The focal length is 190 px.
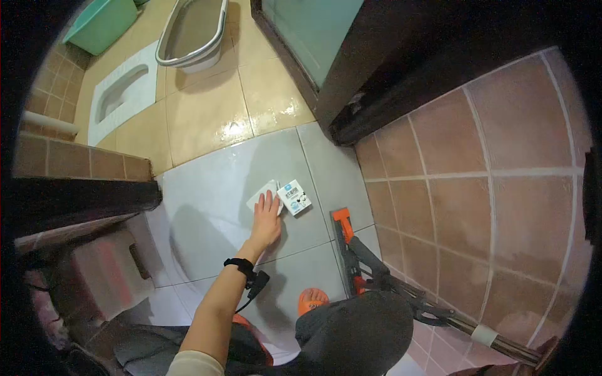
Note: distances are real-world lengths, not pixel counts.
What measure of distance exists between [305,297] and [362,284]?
0.190m

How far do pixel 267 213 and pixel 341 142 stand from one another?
0.997ft

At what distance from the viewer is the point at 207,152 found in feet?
1.800

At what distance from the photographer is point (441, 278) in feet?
1.075

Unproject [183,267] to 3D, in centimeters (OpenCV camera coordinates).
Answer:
(-41.5, 24.3, 53.2)

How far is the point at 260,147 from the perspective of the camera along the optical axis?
1.855ft

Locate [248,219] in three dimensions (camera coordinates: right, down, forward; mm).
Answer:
(-171, 68, 565)

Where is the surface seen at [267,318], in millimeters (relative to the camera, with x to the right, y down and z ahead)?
(-135, 439, 587)

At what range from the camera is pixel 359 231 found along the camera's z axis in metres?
0.656

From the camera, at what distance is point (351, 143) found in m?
0.558

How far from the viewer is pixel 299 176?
584mm

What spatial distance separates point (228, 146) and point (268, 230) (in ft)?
0.961

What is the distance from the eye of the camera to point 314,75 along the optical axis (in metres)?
0.444

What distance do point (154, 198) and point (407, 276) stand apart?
2.818ft

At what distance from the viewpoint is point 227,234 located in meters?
0.563

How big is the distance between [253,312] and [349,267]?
370 millimetres

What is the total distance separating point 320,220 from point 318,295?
10.01 inches

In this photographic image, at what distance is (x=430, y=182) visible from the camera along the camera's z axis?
0.315 metres
